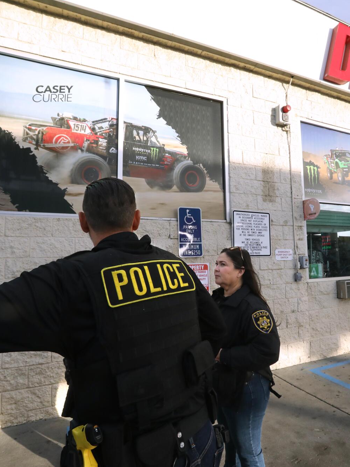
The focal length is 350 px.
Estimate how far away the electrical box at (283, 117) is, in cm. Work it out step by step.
Edges: (282, 105), (282, 127)
Actual span ≈ 36.6 cm
Span in pixels = 127 - 105 = 22 px
Depth = focal length * actual span / span in pixels = 350 * 36.6 / 22 = 582.3 cm
